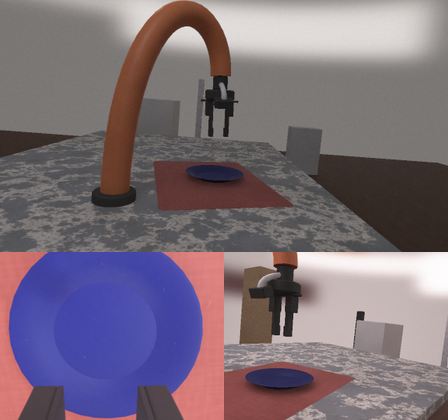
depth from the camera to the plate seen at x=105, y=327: 9 inches.
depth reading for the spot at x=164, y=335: 9 inches.
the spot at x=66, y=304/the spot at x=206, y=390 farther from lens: The spot at x=206, y=390.
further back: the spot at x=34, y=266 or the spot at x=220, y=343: The spot at x=220, y=343.
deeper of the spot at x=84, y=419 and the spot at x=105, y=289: The spot at x=84, y=419.
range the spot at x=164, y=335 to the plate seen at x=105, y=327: 2 inches.
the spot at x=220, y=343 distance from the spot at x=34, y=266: 7 inches.
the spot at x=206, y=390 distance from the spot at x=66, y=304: 7 inches.
